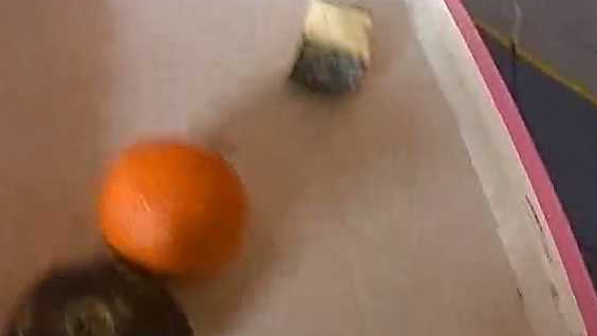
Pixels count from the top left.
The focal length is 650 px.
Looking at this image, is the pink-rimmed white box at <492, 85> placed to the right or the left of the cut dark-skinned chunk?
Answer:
right
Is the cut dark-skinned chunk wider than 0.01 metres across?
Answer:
Yes.
